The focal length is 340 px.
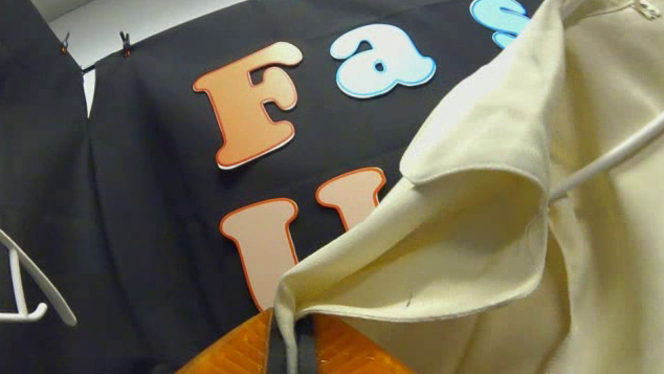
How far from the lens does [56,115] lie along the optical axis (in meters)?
0.606

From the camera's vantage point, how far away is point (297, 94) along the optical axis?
714mm

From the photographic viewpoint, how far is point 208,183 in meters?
0.678

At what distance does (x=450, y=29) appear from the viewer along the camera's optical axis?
71.1 cm

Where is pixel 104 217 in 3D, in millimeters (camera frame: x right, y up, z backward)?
(-526, -96, -652)

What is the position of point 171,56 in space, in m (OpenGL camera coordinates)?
(-0.459, 0.425, -0.816)

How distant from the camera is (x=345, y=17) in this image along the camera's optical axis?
772 millimetres

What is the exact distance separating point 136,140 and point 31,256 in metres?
0.441

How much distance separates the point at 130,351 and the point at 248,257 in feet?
1.132

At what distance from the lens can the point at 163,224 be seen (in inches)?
26.40

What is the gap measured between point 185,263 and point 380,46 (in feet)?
2.342

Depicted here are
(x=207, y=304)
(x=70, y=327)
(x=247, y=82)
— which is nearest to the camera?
(x=70, y=327)

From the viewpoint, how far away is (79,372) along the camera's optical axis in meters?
0.362

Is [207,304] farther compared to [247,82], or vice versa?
[247,82]

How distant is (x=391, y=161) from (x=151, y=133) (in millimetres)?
585

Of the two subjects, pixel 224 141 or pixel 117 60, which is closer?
pixel 224 141

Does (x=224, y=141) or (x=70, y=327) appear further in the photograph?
(x=224, y=141)

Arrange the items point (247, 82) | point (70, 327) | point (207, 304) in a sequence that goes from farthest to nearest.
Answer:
point (247, 82)
point (207, 304)
point (70, 327)

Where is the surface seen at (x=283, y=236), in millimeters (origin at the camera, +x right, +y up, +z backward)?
(-90, -106, -620)

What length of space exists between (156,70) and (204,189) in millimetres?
455

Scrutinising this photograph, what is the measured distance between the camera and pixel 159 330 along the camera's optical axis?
58.3 cm

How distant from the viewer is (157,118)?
745mm

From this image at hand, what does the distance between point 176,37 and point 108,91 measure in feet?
0.933
